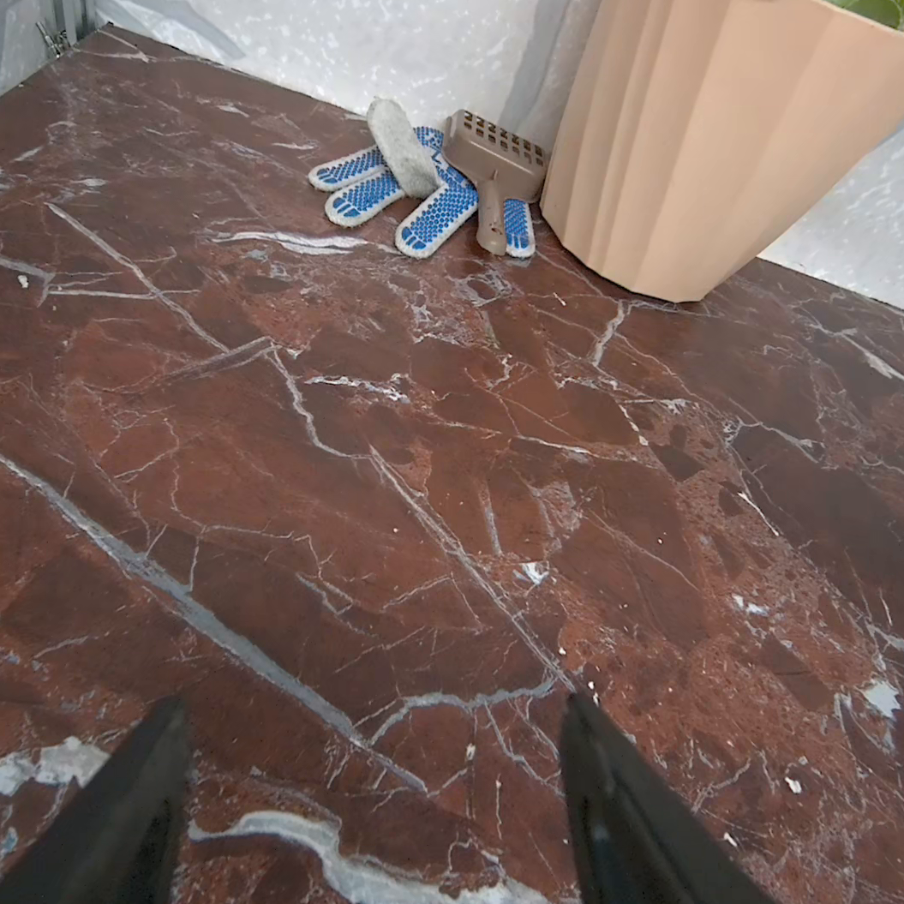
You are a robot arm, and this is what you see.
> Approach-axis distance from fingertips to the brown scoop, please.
around 0.413 metres
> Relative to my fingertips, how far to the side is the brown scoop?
right: 0.103 metres
